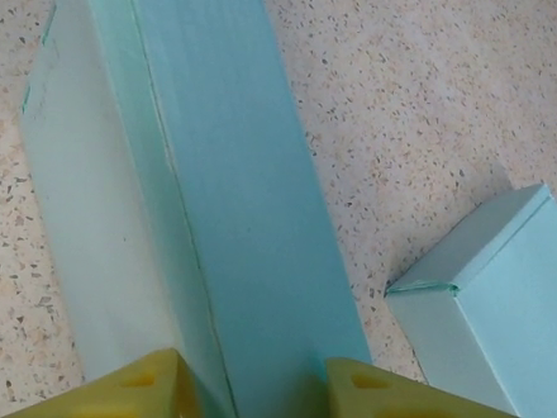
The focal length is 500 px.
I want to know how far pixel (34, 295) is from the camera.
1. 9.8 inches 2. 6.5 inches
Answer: 2. 6.5 inches
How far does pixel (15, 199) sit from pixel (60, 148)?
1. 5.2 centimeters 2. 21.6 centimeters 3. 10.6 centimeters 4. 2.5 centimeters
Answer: 1. 5.2 centimeters
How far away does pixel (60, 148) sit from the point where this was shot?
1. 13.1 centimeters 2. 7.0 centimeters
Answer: 1. 13.1 centimeters
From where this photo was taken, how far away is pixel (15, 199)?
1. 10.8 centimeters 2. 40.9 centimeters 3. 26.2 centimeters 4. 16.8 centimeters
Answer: 4. 16.8 centimeters
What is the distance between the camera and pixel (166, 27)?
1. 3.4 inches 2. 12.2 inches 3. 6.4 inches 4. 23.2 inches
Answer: 1. 3.4 inches
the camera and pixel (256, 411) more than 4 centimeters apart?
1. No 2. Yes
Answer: 2. Yes
